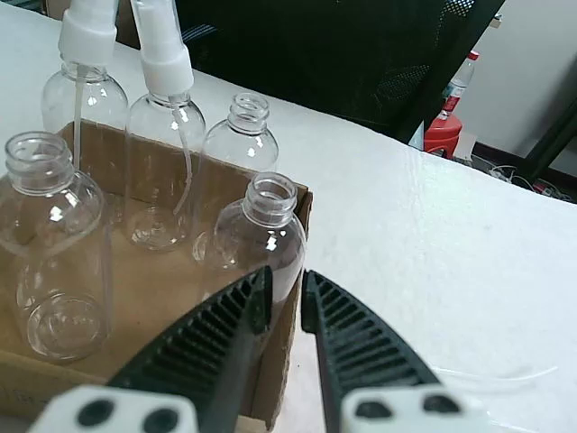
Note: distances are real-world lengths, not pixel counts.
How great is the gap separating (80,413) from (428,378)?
0.066m

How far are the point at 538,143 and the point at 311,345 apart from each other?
2.329 meters

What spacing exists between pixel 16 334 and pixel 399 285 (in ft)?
0.751

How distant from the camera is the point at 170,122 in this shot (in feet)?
0.650

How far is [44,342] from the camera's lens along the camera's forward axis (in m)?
0.187

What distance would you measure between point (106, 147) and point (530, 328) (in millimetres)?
308

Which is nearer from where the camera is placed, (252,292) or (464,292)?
(252,292)

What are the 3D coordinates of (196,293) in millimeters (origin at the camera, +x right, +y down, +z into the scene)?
(-59, 45, 238)

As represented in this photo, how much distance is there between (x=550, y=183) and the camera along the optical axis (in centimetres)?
225.0

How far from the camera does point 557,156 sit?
2154mm

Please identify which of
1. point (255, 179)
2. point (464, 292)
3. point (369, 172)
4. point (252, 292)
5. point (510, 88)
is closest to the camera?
point (252, 292)

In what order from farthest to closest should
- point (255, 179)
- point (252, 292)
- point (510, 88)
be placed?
point (510, 88) > point (255, 179) > point (252, 292)

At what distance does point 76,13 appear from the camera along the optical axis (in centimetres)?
17.1

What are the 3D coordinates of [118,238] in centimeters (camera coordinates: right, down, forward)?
(-10.9, 1.3, 25.0)

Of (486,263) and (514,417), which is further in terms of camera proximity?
(486,263)

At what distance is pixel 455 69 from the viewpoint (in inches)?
21.14

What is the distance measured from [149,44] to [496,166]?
244.5 cm

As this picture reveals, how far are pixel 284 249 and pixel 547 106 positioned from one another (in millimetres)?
2376

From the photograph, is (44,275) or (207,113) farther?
(207,113)

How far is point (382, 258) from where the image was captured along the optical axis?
1.006 feet

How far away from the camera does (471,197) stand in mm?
410

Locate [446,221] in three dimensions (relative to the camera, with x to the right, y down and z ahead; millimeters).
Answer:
(135, 4, 367)

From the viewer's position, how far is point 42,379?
14.1cm
